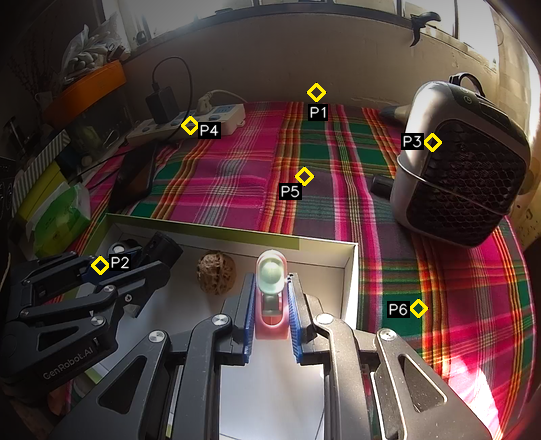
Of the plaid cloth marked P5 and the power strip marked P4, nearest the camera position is the plaid cloth.
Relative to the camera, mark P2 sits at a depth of 11.0 centimeters.
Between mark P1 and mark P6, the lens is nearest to mark P6.
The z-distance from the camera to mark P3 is 9.4 centimeters.
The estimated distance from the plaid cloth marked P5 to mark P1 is 27.0 centimeters.
